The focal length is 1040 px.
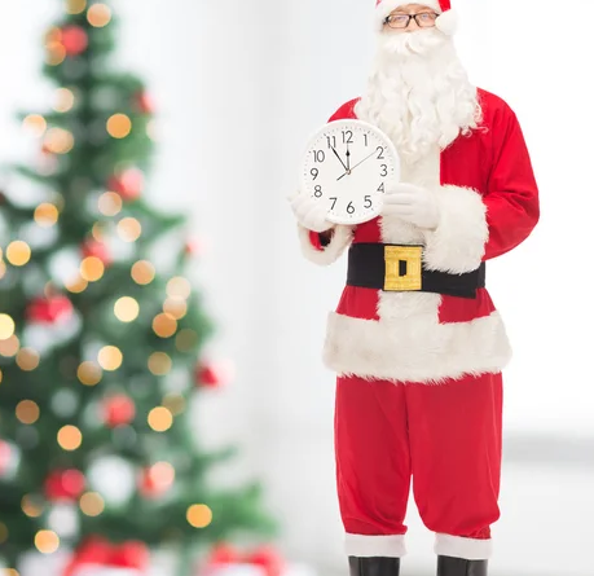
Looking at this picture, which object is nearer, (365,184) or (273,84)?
(365,184)

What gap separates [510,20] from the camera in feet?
11.0

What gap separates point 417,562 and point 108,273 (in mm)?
1530

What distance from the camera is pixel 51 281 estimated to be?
7.90 ft

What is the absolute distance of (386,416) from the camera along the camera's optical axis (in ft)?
4.92

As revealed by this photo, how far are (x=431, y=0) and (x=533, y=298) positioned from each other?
1914 millimetres

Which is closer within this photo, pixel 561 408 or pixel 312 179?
pixel 312 179

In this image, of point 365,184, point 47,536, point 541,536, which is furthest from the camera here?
point 541,536

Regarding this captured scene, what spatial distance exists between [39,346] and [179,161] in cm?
123

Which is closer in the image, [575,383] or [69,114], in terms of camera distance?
[69,114]

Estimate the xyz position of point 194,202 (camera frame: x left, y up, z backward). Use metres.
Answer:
(0.35, 0.29, -3.56)

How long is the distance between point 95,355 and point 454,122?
1.26 meters

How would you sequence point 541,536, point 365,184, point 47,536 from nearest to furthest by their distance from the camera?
point 365,184 → point 47,536 → point 541,536

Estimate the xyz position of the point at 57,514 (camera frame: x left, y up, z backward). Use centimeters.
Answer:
(60, -56, -257)

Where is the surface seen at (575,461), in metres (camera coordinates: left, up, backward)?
(-0.86, -0.53, -3.20)

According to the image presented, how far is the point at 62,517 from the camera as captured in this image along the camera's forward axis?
259 centimetres

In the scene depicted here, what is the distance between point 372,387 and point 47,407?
1137mm

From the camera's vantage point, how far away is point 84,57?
96.5 inches

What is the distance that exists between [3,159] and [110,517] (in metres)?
1.06

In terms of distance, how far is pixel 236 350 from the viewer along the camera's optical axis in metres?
3.66

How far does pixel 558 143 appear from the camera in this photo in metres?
3.27

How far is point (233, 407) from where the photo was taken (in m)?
3.64

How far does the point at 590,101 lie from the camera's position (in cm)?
324
